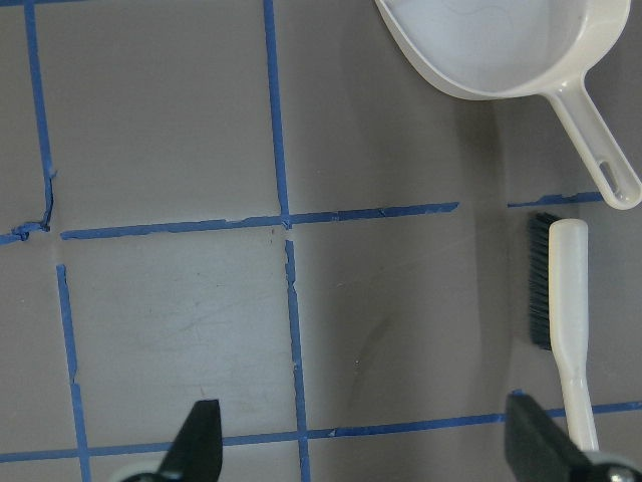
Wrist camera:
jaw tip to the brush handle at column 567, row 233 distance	37.5 centimetres
